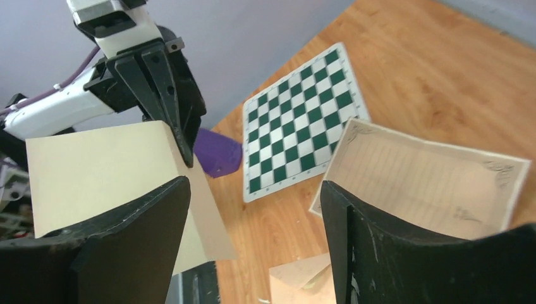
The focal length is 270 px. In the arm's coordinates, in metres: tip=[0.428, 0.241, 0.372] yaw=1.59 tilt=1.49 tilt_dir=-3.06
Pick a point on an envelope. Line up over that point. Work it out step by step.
Envelope: at (97, 167)
Spot straight below the gripper: (406, 274)
Gap right in the picture: about -0.154 m
Gap up in the picture: about 0.050 m
Picture right, in the arm's axes = (cos(yaw), sin(yaw)) = (cos(1.59), sin(1.59)) = (-0.019, 1.000)
Picture up, in the arm's axes = (-sin(yaw), cos(yaw)) = (-1.000, -0.019)
Move = gap right * picture right + gap up * picture up = -0.154 * (-0.019, 1.000) + 0.050 * (-1.000, -0.019) = (-0.047, -0.155) m
New position = tip + move = (0.428, 0.241) + (-0.047, -0.155) = (0.381, 0.086) m
Distance to move = sqrt((-0.047)^2 + (-0.155)^2) = 0.162 m
Already lined up (within 0.02 m)? 0.162 >= 0.02, so no
